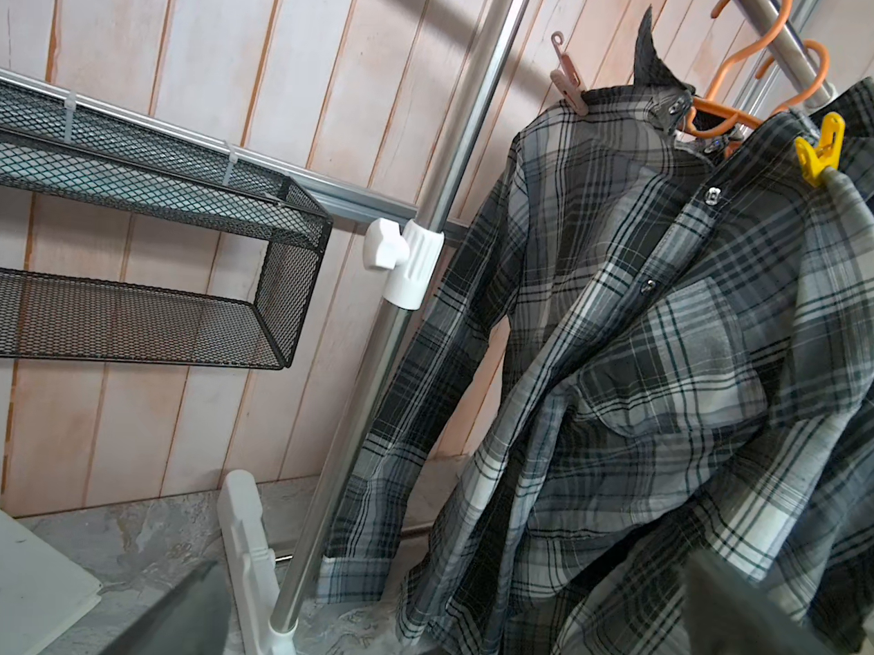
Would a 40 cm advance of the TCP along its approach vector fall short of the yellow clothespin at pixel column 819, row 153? No.
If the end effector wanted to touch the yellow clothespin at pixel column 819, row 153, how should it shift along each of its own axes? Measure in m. The hand-frame displacement from the fingertips to the yellow clothespin at pixel column 819, row 153 is 0.242 m to the right, 0.036 m up and 0.259 m forward.
